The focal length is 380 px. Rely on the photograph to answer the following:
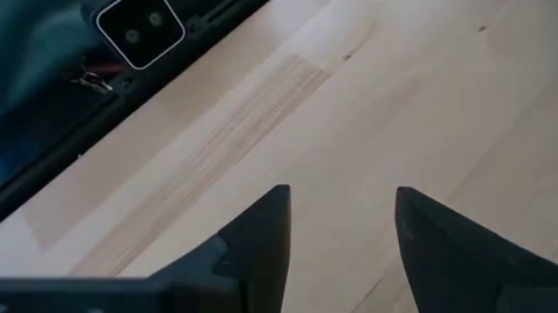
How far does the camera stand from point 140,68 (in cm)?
25.4

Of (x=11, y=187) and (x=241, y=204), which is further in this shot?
(x=11, y=187)

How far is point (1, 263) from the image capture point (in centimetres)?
21.9

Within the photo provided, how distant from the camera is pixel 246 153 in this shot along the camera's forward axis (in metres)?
0.20

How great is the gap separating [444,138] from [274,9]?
0.513 feet

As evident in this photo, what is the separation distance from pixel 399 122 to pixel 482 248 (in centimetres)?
11.5

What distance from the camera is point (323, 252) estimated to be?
159 millimetres

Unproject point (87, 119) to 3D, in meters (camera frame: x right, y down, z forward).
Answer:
(-0.124, -0.024, 0.257)

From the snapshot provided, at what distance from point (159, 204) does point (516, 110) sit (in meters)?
0.18

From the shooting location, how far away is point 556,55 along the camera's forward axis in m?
0.17

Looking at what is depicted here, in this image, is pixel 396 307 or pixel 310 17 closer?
pixel 396 307

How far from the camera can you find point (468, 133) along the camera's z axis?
0.538ft

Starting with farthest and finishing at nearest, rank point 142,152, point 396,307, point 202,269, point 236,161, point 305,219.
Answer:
1. point 142,152
2. point 236,161
3. point 305,219
4. point 396,307
5. point 202,269

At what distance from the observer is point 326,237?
162 mm

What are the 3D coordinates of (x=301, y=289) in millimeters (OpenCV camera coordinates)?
(9, 54, 154)

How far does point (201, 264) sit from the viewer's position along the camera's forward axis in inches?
2.62

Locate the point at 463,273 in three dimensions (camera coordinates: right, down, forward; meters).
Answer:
(0.035, 0.022, 0.069)

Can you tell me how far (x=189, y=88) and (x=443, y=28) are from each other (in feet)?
0.52

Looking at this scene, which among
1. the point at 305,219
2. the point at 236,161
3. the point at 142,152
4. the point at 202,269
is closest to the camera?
the point at 202,269

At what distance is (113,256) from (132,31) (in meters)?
0.14

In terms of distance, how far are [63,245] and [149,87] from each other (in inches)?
4.26

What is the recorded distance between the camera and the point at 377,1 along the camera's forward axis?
9.14 inches

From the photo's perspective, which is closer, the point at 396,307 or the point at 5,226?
the point at 396,307
